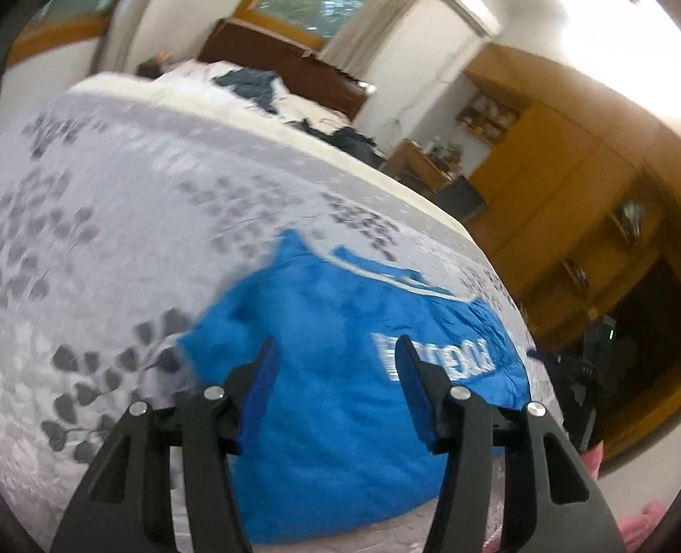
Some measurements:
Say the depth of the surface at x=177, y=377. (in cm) 18.5 centimeters.
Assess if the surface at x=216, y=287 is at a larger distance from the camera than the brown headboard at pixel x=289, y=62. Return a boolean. False
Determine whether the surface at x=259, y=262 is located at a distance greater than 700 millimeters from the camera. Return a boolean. False
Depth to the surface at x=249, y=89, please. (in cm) 167.7 centimeters.
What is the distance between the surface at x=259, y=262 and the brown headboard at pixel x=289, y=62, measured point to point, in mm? 2720 millimeters.
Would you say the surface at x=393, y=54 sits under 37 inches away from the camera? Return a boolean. False
